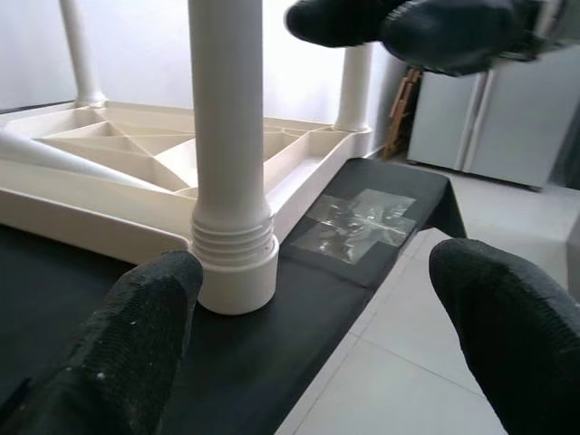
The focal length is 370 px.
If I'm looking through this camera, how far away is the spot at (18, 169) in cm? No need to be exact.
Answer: Roughly 31 cm.
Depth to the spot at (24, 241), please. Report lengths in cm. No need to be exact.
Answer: About 27 cm.
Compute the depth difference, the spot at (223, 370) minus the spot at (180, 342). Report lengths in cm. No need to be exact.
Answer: The spot at (223, 370) sits 10 cm further back.
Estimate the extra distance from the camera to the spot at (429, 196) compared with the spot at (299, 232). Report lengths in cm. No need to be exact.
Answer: Estimated 8 cm.
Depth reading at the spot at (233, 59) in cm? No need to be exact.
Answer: Roughly 17 cm.
